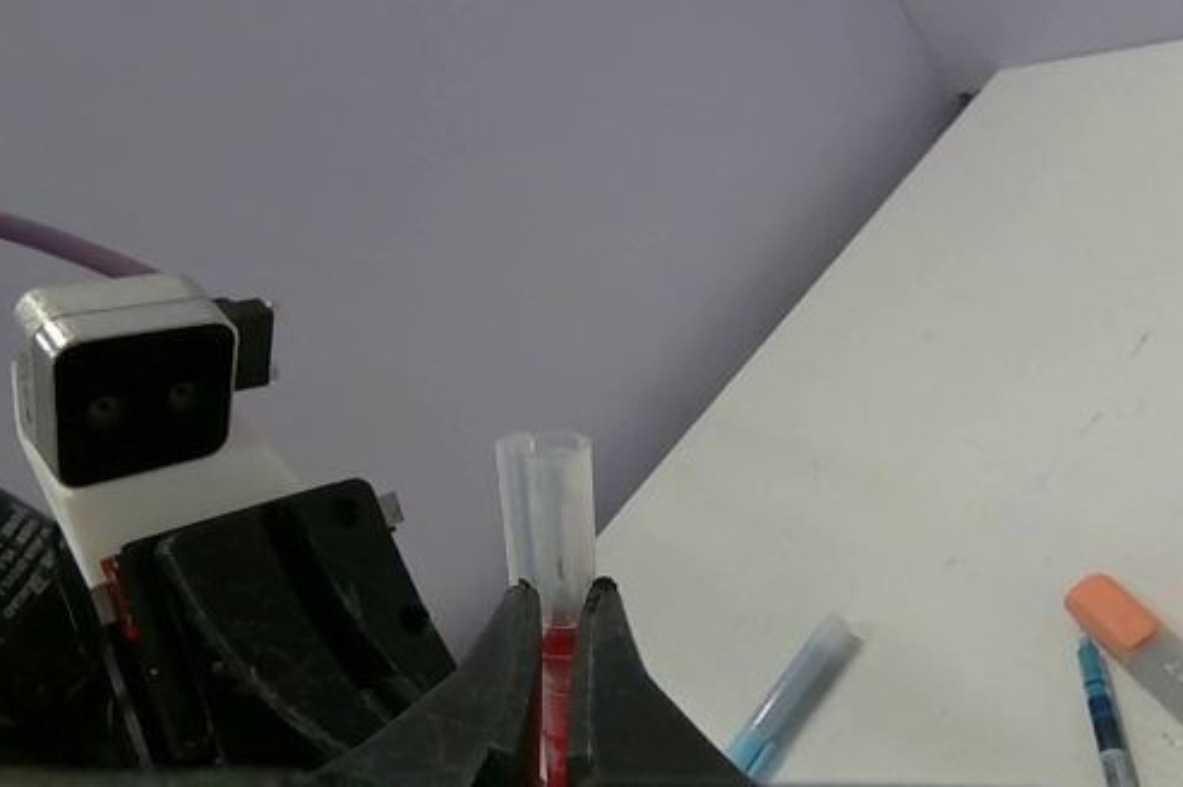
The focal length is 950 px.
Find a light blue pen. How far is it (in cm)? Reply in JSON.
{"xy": [829, 649], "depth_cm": 49.0}
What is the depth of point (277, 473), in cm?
24.0
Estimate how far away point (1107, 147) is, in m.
0.624
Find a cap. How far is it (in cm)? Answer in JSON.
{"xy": [1100, 605], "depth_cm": 40.0}
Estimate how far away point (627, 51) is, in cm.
70.1
